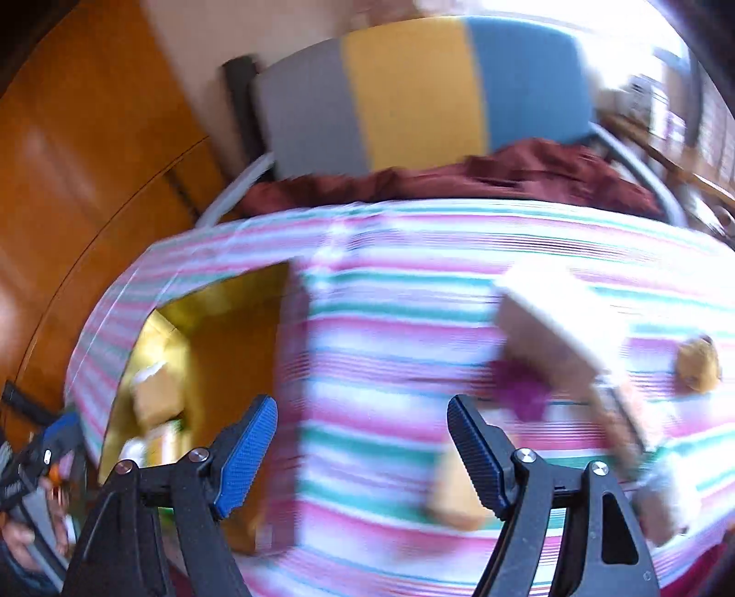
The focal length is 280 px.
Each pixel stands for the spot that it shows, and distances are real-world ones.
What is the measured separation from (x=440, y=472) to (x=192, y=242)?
2.201ft

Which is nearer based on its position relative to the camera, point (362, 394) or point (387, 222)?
point (362, 394)

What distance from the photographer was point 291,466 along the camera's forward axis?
0.19 metres

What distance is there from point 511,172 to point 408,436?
47.9cm

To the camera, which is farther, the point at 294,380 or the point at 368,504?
the point at 294,380

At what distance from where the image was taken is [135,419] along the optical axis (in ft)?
0.91

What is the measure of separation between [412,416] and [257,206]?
531 millimetres

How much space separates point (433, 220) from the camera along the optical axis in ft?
1.16

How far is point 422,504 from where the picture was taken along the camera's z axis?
6.76 inches

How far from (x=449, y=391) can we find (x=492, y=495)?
0.534 feet

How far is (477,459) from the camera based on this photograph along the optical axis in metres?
0.08

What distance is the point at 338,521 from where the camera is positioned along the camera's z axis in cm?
17.6

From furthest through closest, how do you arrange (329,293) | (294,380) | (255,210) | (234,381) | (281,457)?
(255,210) > (329,293) > (234,381) > (294,380) > (281,457)

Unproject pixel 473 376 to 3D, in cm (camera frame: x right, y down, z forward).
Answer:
(9.5, 4.8, 22.3)

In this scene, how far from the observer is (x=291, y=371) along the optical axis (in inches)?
8.60

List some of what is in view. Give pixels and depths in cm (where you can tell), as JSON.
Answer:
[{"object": "tray", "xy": [220, 331], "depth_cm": 34.1}, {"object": "small cardboard box", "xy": [556, 322], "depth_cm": 14.6}, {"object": "cover", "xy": [390, 322], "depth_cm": 27.7}, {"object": "yellow toy", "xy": [698, 363]}]

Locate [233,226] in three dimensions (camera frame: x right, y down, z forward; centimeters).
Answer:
(-27.2, -20.0, 53.2)

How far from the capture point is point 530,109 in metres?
0.53
